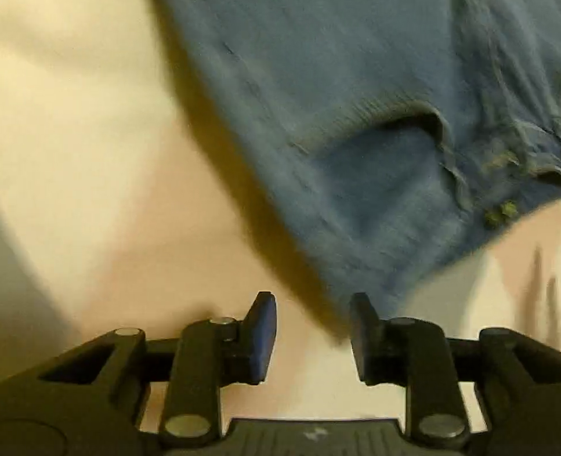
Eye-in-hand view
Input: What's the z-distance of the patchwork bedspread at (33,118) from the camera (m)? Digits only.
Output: 0.180
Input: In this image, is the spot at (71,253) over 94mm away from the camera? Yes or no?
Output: Yes
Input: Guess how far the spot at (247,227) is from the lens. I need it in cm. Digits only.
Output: 23.1
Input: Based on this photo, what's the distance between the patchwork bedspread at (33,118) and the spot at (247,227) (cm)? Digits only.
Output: 12.4
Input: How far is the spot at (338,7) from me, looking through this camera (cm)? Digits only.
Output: 22.0
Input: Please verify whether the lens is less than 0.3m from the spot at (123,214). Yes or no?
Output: Yes
